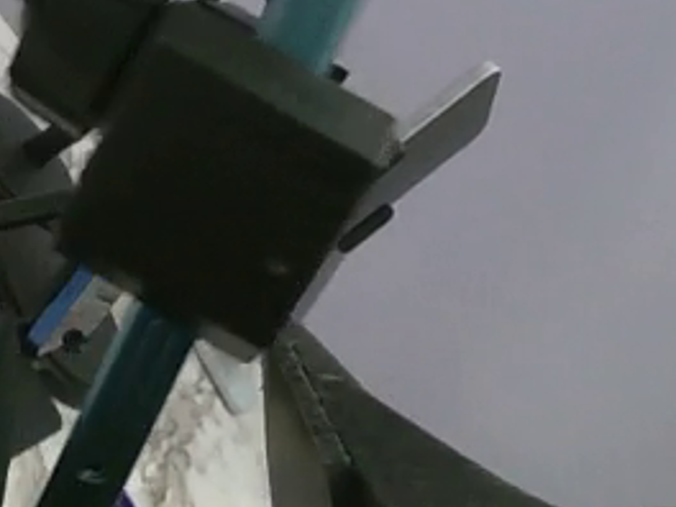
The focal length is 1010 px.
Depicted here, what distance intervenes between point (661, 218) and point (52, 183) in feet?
1.730

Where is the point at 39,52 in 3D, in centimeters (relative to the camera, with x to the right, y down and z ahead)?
(-2.8, -1.9, 9.1)

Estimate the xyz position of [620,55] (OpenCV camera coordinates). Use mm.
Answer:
(222, -159, 835)

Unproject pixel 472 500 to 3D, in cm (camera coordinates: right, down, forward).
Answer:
(1.0, 1.9, 8.3)

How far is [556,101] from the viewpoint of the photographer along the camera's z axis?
0.845 m

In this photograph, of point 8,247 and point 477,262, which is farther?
point 477,262

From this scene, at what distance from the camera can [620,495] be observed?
38.97 inches

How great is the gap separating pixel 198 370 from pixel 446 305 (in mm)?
272

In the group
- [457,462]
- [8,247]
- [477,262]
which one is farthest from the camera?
[477,262]

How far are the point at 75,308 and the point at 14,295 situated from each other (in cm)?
7.4

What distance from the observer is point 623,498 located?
99.1 centimetres

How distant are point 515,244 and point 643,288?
11.8 cm

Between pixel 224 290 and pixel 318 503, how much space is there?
2.3cm

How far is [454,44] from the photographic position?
0.822 meters

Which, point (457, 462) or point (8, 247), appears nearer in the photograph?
point (457, 462)

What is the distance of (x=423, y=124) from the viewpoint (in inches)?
18.10

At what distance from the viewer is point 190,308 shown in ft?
0.317

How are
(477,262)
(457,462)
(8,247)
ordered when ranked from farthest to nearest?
(477,262)
(8,247)
(457,462)

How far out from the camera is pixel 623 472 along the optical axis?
980 millimetres

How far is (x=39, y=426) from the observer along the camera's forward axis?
17.84 inches

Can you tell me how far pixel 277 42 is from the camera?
93mm
